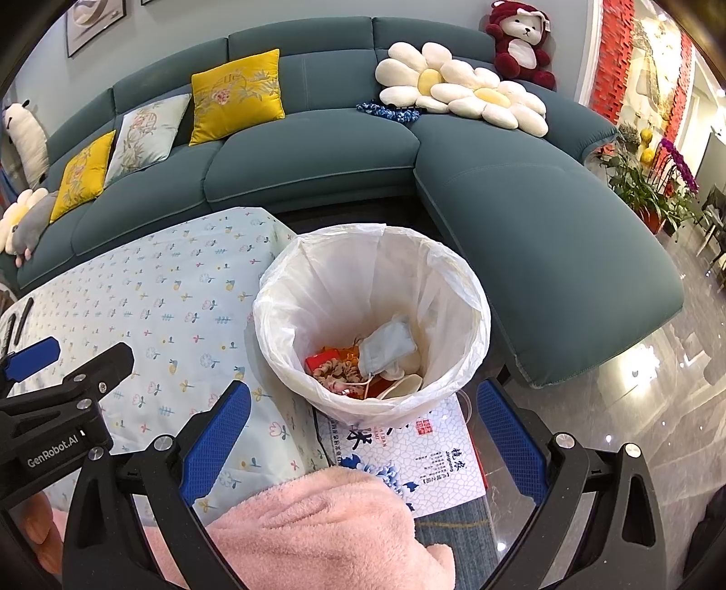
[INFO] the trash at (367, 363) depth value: 40.5cm.
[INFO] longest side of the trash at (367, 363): 9.6cm.
